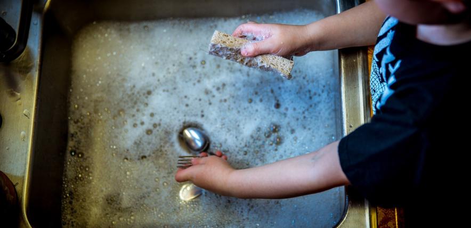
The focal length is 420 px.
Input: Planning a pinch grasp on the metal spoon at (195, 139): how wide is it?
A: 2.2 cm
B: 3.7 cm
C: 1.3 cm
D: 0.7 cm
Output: B
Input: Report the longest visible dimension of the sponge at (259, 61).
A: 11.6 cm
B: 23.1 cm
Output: A
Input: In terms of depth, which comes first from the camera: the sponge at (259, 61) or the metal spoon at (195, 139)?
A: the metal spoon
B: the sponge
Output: B
